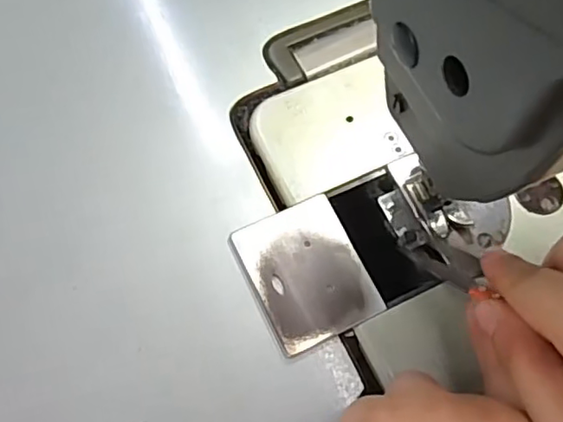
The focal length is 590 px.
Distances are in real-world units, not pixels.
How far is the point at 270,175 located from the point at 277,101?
0.042 m

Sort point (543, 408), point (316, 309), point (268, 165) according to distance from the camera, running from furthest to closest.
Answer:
point (268, 165) > point (316, 309) > point (543, 408)

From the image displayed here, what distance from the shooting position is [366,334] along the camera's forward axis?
10.25 inches

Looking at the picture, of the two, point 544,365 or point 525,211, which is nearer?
point 544,365

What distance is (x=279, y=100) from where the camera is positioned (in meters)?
0.309

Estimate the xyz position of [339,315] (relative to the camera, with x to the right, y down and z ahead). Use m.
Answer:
(0.026, 0.047, 0.263)

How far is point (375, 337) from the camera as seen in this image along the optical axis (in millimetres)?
259

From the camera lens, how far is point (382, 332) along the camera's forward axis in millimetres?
260

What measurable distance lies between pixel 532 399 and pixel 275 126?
0.571ft

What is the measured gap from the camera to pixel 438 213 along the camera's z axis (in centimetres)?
28.0

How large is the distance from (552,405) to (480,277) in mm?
63

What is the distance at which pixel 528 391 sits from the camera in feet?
0.647

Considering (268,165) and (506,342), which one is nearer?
(506,342)

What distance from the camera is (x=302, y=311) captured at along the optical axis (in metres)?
0.264

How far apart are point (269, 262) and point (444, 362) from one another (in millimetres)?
89

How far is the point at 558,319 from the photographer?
0.184 m

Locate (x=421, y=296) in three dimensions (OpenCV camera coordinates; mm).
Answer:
(64, 39, 269)

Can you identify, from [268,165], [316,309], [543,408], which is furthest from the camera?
[268,165]

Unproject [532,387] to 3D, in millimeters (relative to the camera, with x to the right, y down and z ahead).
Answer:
(84, 59, 196)

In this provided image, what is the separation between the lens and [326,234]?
0.911ft

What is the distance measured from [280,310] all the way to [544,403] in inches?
4.49

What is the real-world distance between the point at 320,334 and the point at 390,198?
76mm

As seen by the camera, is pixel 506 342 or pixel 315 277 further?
pixel 315 277
